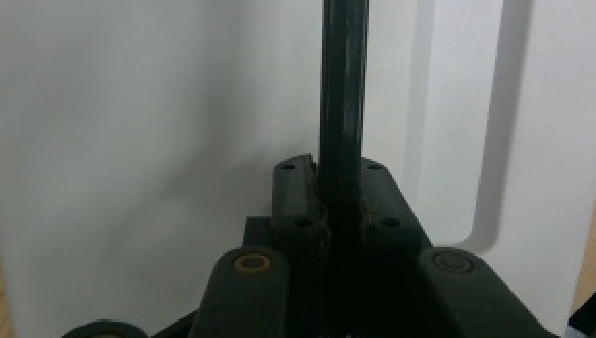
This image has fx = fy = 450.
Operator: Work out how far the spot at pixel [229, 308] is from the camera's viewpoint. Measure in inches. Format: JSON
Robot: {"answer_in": 2.5}
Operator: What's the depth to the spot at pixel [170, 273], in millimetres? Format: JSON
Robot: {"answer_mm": 146}
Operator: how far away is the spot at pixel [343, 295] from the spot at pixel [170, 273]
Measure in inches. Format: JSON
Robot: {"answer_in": 3.1}
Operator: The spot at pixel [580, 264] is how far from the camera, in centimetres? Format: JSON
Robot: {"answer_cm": 16.0}
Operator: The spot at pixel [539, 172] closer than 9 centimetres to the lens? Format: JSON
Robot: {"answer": false}
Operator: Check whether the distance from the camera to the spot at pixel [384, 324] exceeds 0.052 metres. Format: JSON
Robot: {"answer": true}
